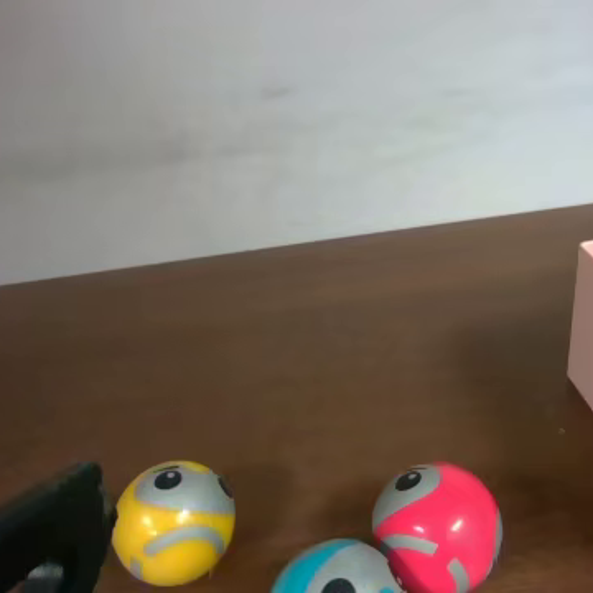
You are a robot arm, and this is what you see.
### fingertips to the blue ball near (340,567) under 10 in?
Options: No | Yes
Yes

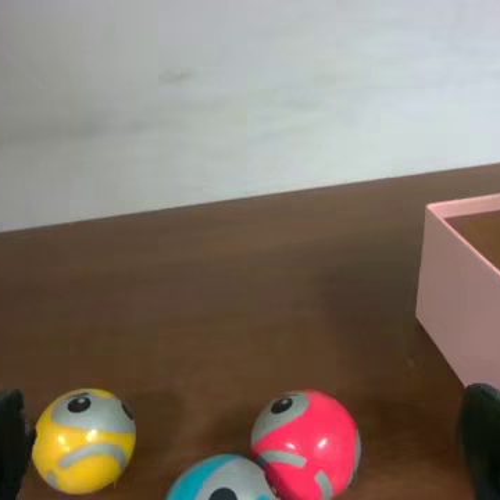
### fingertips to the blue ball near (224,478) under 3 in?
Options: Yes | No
No

